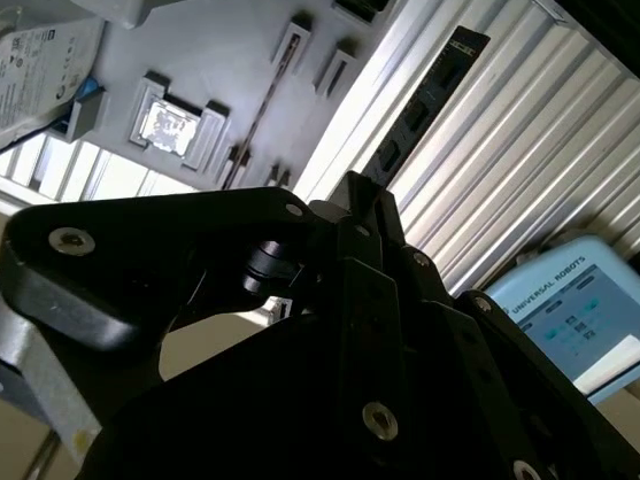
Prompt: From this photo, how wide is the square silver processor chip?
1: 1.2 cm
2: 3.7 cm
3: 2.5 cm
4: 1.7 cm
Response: 2: 3.7 cm

